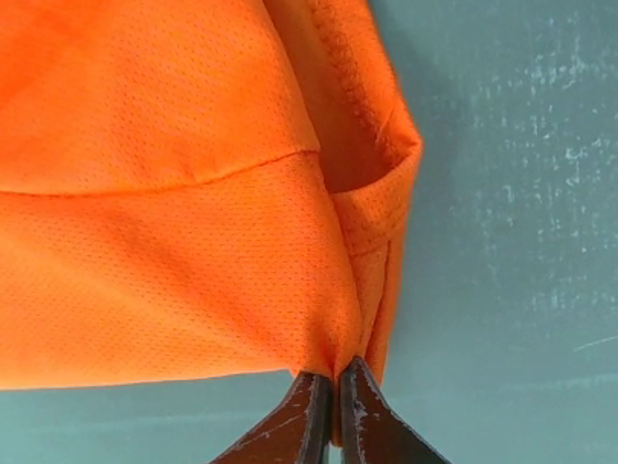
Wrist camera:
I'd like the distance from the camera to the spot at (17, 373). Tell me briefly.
That's 17.0 centimeters.

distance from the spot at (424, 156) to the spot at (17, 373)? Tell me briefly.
Approximately 12.7 centimeters.

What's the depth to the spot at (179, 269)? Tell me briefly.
I'd say 14.8 centimeters.

